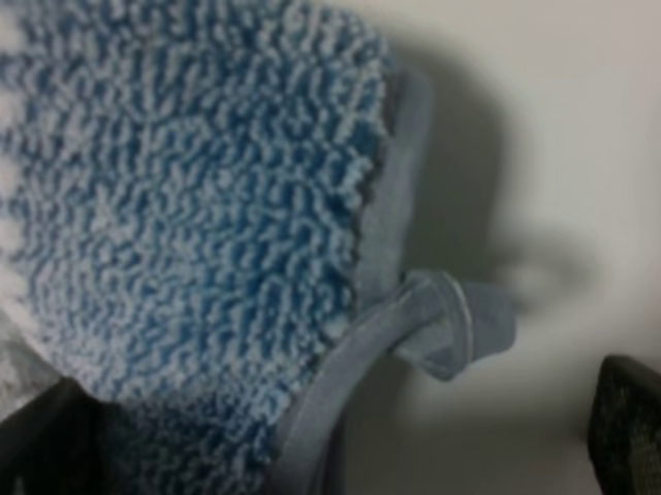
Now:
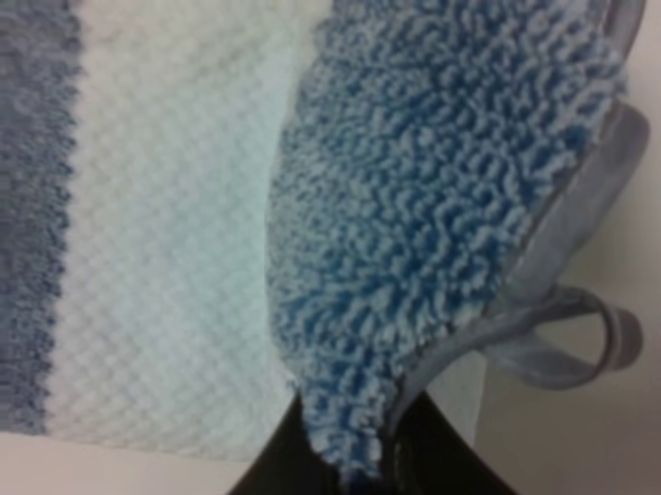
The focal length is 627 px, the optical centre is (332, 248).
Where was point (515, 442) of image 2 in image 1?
out of view
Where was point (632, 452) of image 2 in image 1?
out of view
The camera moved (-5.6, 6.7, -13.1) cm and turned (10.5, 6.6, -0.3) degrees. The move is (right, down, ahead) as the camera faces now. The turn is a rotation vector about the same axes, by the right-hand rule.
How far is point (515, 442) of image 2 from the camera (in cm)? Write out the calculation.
Match in image 1: out of view, so can't triangulate
Depth by eye ≈ 26.0 cm
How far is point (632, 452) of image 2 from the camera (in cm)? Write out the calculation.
Match in image 1: out of view, so can't triangulate
Depth by eye ≈ 26.4 cm
